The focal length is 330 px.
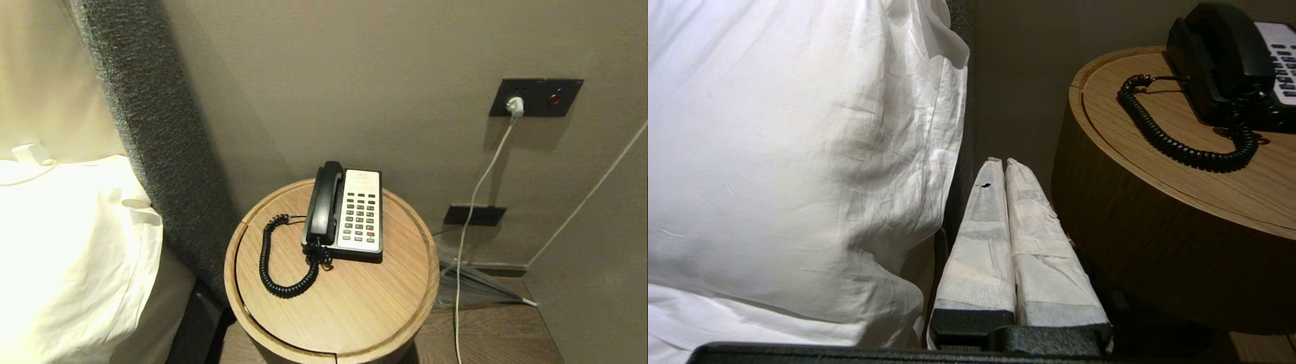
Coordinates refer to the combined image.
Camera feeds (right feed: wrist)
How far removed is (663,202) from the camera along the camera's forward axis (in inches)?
8.14

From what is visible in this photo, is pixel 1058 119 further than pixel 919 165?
Yes

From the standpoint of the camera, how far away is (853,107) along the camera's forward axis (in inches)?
10.44

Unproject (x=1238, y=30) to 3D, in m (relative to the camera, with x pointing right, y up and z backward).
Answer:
(0.302, 0.180, -0.383)

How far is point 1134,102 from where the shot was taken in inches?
15.13

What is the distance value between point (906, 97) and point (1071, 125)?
19.3 cm

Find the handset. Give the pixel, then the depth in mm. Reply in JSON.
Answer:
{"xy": [1215, 55], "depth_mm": 397}

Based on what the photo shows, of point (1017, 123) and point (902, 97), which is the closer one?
point (902, 97)

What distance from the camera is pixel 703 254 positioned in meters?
0.20

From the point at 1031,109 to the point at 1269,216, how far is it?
52.0 cm

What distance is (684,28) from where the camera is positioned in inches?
11.28

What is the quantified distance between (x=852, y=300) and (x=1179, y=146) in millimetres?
322

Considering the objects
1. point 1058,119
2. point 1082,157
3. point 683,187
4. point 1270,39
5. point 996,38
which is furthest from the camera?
point 1058,119

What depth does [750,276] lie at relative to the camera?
0.21 metres

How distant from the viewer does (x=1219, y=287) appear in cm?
31.0

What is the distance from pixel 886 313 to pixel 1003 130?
0.61m

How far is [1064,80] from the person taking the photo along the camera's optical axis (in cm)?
67.8

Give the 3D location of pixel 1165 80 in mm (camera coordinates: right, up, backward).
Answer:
(249, 140, -438)
